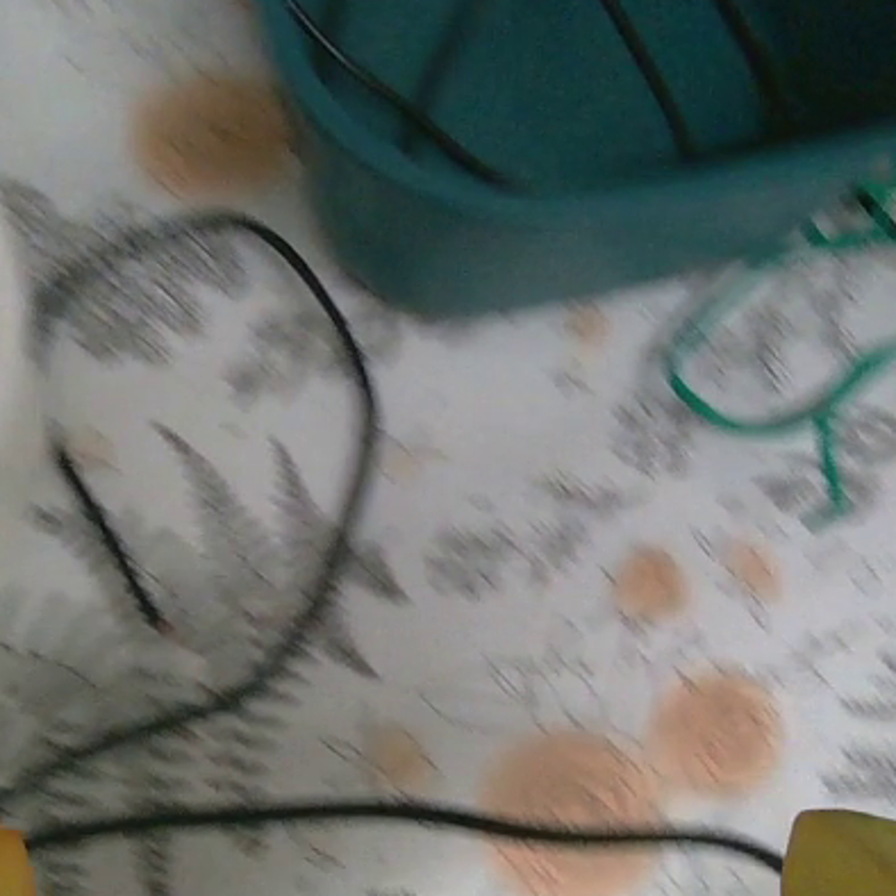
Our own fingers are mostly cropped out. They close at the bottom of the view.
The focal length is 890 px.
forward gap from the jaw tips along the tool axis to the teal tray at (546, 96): 0.205m.
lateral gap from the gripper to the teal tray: Right 0.041m.
